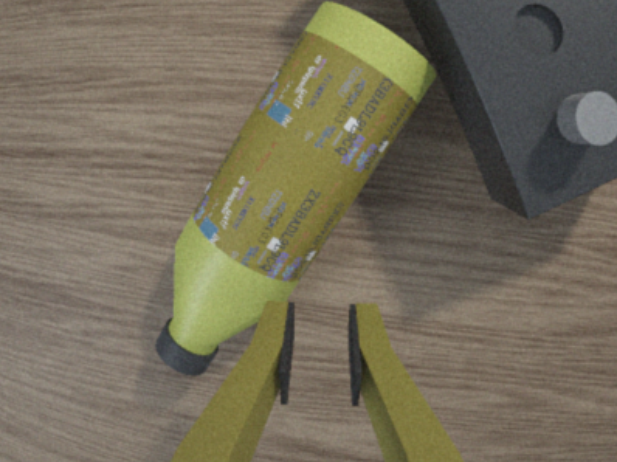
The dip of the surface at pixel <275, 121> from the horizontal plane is 30°.
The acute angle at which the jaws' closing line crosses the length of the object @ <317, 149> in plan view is 58°.
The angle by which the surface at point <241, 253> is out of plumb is 86°.
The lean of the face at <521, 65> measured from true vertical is 90°.
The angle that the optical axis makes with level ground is 76°.
